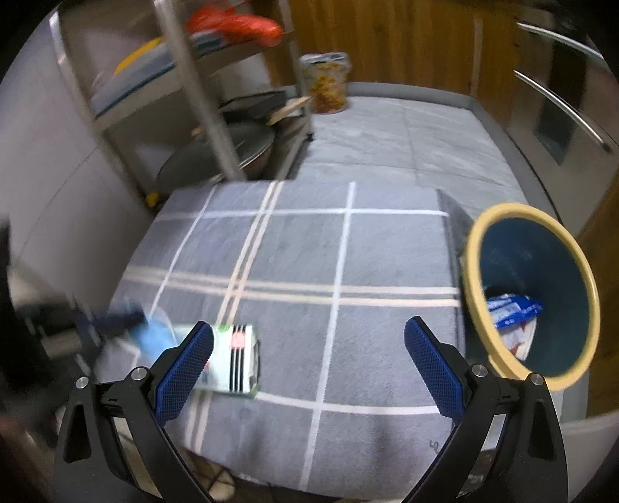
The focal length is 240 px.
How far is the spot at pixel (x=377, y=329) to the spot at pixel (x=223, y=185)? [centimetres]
35.2 cm.
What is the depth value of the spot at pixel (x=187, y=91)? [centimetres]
25.9 cm.
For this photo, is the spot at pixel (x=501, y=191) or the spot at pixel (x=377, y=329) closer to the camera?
The spot at pixel (x=377, y=329).
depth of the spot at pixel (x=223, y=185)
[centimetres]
40.3 cm.
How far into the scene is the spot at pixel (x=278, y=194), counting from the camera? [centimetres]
36.4 cm.
